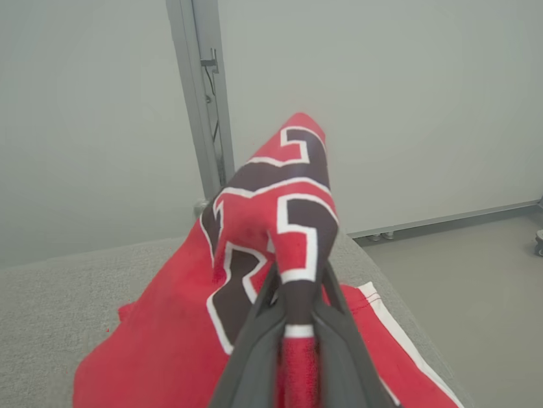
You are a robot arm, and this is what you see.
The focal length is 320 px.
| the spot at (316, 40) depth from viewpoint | 54.1 centimetres |
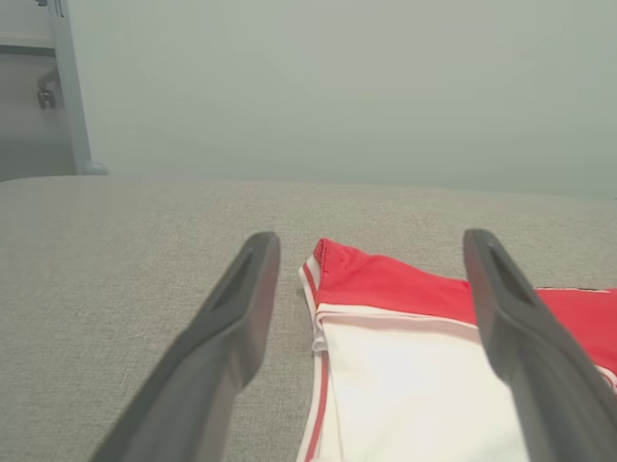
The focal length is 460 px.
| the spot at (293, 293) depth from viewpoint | 31.6 centimetres |
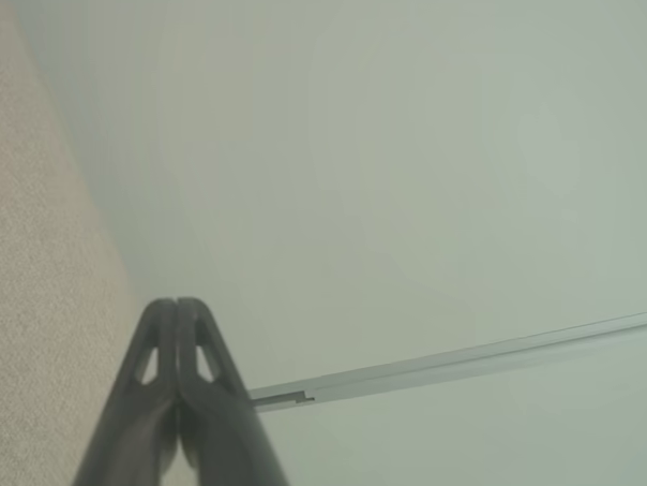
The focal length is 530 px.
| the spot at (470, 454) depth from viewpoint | 113.5 centimetres |
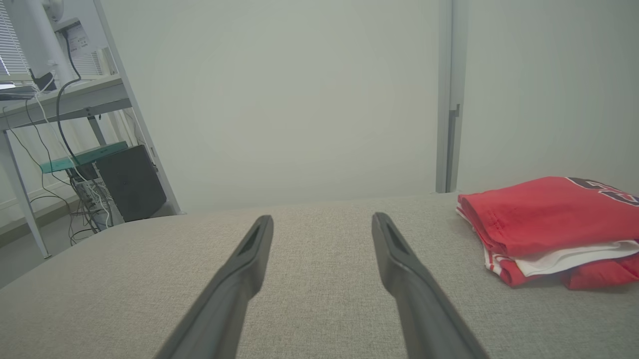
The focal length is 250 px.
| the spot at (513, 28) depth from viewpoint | 59.7 centimetres |
